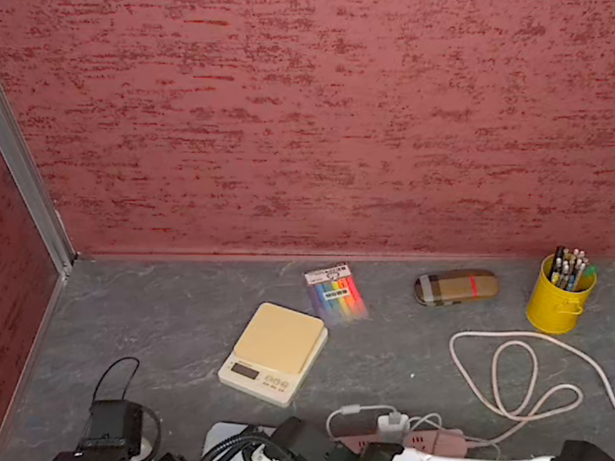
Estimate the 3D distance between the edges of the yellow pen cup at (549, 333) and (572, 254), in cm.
17.9
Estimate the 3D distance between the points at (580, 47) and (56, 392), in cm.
100.6
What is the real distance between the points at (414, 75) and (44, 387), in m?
0.798
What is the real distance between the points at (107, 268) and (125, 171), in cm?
21.6
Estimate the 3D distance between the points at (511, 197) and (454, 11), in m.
0.381
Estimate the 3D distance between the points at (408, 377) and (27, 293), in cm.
71.4
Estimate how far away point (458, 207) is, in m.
1.157
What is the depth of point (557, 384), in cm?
104.6
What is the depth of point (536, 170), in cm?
110.3
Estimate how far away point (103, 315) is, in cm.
113.7
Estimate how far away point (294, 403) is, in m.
1.022
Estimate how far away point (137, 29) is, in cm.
90.4
